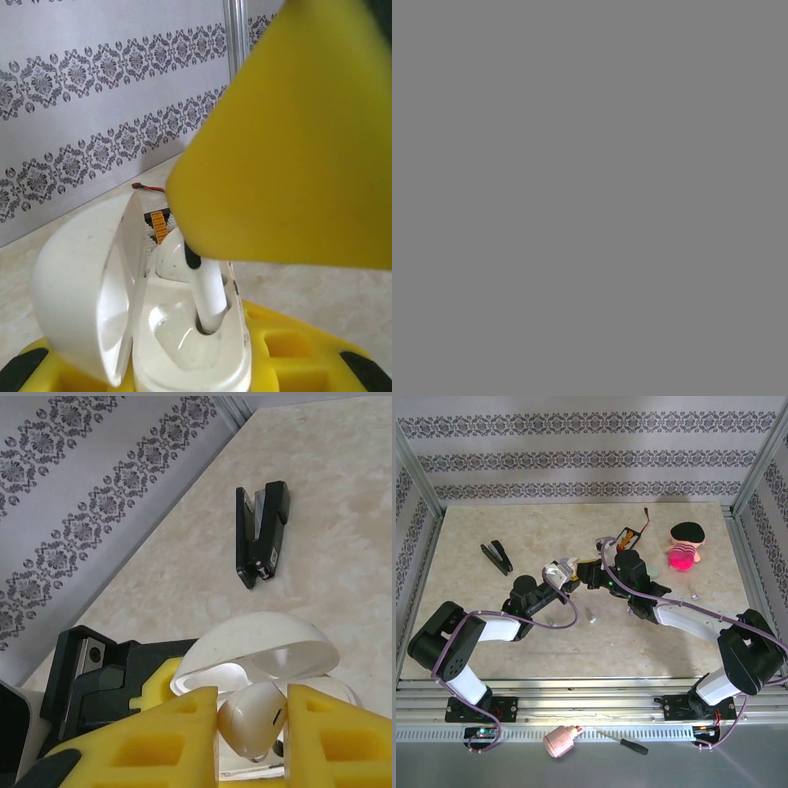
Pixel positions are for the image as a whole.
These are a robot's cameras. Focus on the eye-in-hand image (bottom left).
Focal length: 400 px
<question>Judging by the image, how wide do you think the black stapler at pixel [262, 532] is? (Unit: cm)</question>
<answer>About 5.6cm, judging by the image.</answer>
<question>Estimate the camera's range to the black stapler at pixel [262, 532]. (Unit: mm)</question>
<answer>451mm.</answer>
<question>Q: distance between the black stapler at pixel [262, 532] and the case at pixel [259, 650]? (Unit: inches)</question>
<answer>The distance is about 13.9in.</answer>
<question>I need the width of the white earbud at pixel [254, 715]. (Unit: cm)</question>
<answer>Roughly 1.6cm.</answer>
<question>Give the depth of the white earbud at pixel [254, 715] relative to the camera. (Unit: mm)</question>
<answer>86mm from the camera.</answer>
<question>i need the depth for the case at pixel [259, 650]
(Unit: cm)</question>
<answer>It's about 10.2cm away.</answer>
